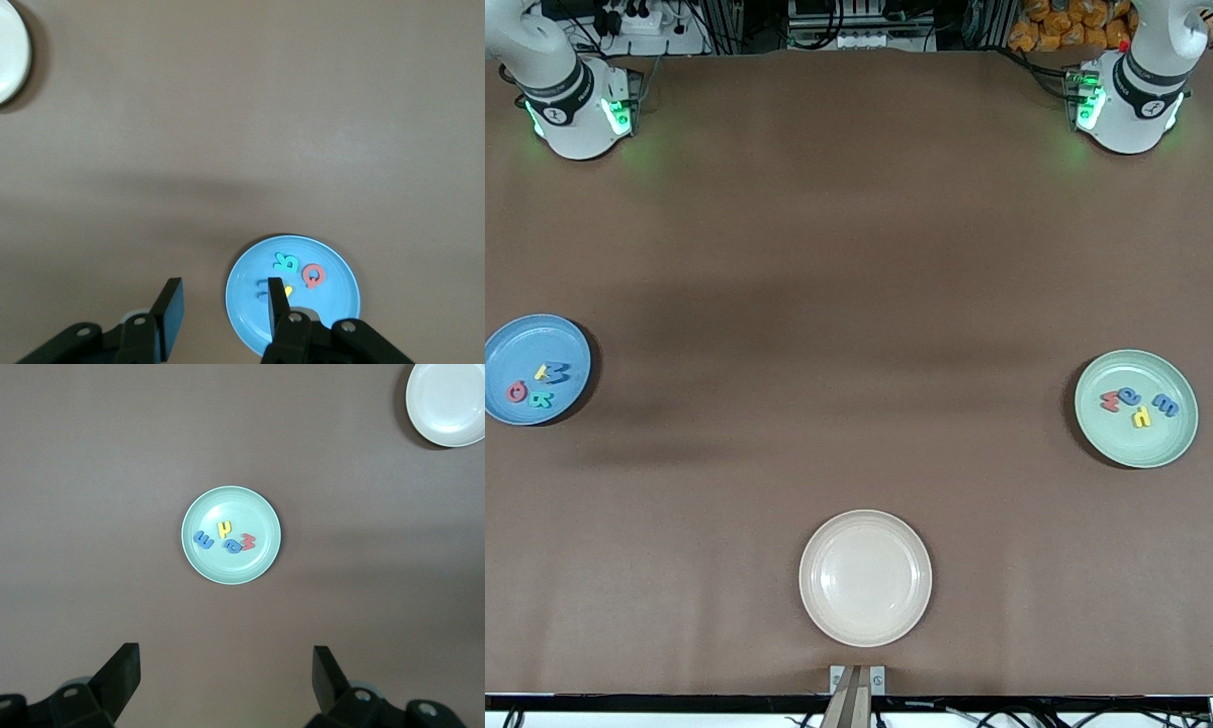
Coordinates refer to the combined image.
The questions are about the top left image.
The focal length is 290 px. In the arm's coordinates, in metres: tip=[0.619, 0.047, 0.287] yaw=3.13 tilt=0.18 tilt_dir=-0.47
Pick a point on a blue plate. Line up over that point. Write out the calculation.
Blue plate: pixel (333, 303)
Going straight down, the gripper lands at: (265, 213)
Gap right in the image ≈ 0.102 m
Gap up in the image ≈ -0.136 m
Image right, in the arm's axes = (cos(yaw), sin(yaw)) = (cos(3.13), sin(3.13)) = (-1.000, 0.012)
Image up, in the arm's axes = (-sin(yaw), cos(yaw)) = (-0.012, -1.000)
Move = gap right × image right + gap up × image up = 0.102 × (-1.000, 0.012) + (-0.136) × (-0.012, -1.000) = (-0.100, 0.137) m
Goal = tip + move = (0.619, 0.047) + (-0.100, 0.137) = (0.519, 0.184) m
Length of the move = √((-0.100)² + 0.137²) = 0.170 m
Already lined up (within 0.02 m)? 0.170 ≥ 0.02, so no
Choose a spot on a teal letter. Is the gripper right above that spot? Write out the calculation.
Teal letter: pixel (285, 262)
Going straight down, the gripper lands at: (265, 213)
Gap right in the image ≈ 0.031 m
Gap up in the image ≈ -0.072 m
Image right, in the arm's axes = (cos(yaw), sin(yaw)) = (cos(3.13), sin(3.13)) = (-1.000, 0.012)
Image up, in the arm's axes = (-sin(yaw), cos(yaw)) = (-0.012, -1.000)
Move = gap right × image right + gap up × image up = 0.031 × (-1.000, 0.012) + (-0.072) × (-0.012, -1.000) = (-0.030, 0.072) m
Goal = tip + move = (0.619, 0.047) + (-0.030, 0.072) = (0.589, 0.119) m
Length of the move = √((-0.030)² + 0.072²) = 0.078 m
Lined up (within 0.02 m)? 0.078 ≥ 0.02, so no
